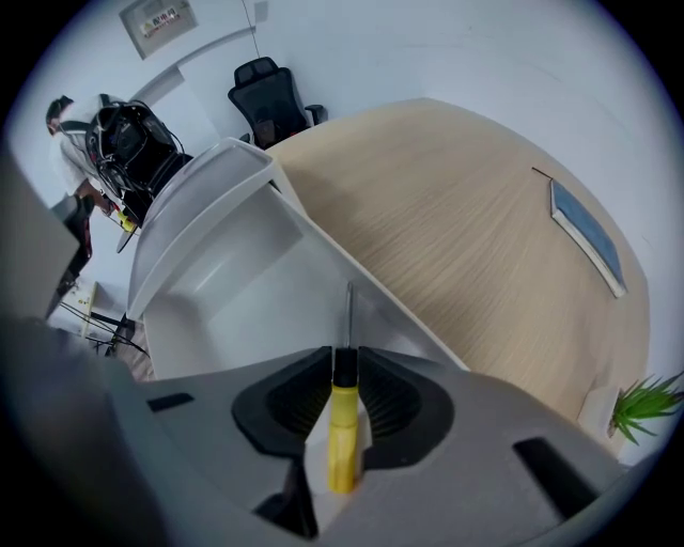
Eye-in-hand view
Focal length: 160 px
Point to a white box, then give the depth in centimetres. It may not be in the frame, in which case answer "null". column 246, row 299, 14.7 cm
